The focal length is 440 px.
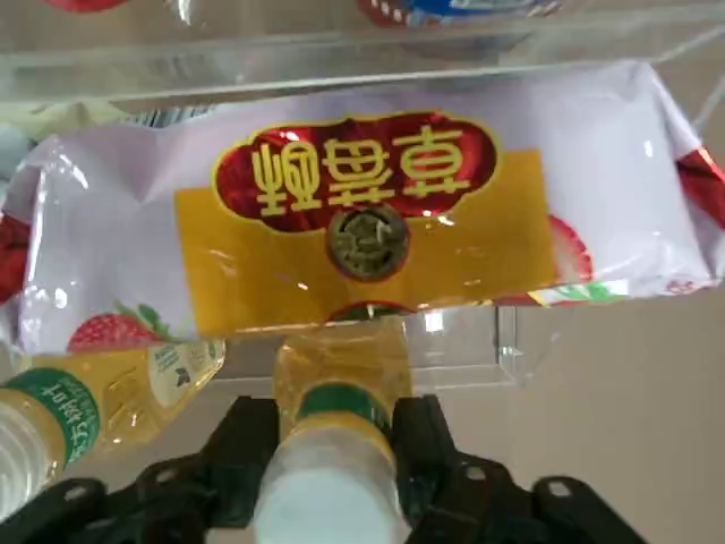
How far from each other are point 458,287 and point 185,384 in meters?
0.179

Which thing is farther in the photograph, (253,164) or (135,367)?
(135,367)

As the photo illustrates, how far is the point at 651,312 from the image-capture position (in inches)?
11.08

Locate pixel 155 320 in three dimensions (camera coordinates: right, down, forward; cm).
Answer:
(-4.7, 1.0, 9.8)

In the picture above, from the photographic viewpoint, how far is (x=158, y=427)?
0.204m

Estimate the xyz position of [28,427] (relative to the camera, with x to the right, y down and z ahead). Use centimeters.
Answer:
(-11.0, 4.9, 14.2)

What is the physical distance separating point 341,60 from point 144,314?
0.246ft

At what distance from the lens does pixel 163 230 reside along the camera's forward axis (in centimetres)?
9.6

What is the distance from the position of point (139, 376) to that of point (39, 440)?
0.049 meters

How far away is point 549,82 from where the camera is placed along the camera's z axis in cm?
10.1

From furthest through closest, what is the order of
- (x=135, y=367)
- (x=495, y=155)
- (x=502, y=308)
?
(x=502, y=308) → (x=135, y=367) → (x=495, y=155)

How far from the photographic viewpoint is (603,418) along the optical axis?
295 millimetres

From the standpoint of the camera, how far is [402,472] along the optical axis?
0.359 ft

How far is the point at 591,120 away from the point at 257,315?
0.284 feet

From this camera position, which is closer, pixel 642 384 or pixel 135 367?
pixel 135 367

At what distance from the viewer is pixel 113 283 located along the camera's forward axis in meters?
0.097

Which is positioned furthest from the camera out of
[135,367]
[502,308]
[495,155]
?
[502,308]

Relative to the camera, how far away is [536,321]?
0.283 meters

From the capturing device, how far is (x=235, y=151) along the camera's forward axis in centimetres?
9.7

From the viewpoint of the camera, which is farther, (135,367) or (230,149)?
(135,367)

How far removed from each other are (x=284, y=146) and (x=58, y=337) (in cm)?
6.7

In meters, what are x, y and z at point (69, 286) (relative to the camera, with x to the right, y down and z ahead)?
(-0.066, 0.002, 0.097)

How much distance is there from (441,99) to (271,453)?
9.6 centimetres
